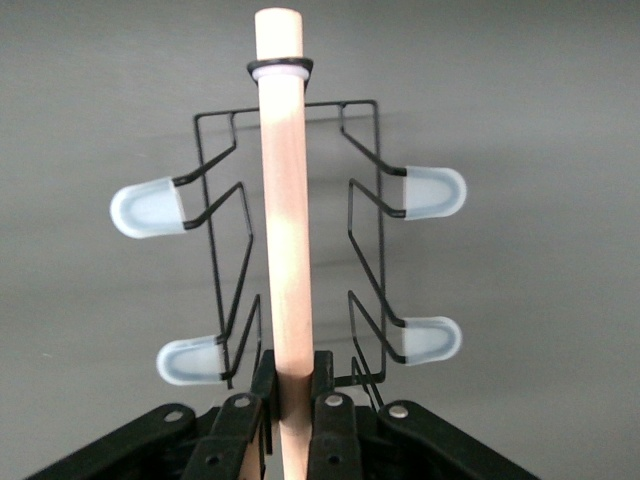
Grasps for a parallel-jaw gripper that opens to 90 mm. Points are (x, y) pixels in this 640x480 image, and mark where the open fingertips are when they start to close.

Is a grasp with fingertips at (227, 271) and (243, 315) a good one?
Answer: Yes

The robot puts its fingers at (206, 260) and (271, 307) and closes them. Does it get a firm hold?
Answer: No

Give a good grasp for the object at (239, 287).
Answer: [[226, 315], [249, 269]]

